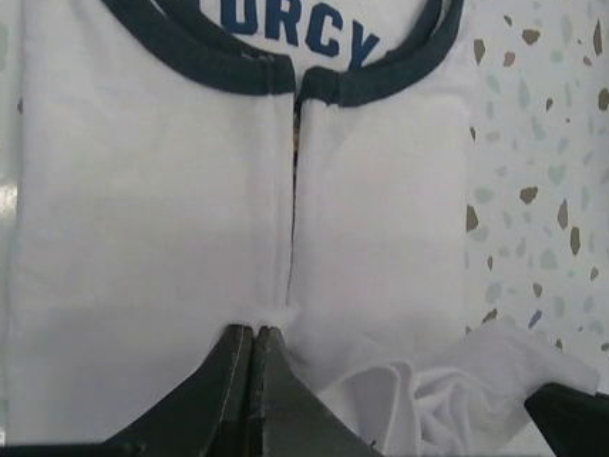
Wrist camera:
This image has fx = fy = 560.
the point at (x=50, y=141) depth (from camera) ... 221 millimeters
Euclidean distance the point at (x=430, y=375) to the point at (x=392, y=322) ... 109 millimeters
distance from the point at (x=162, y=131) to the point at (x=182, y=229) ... 44 millimeters
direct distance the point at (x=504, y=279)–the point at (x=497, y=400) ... 168 millimeters
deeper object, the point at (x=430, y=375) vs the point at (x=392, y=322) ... the point at (x=392, y=322)
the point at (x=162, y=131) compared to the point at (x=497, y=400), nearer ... the point at (x=497, y=400)
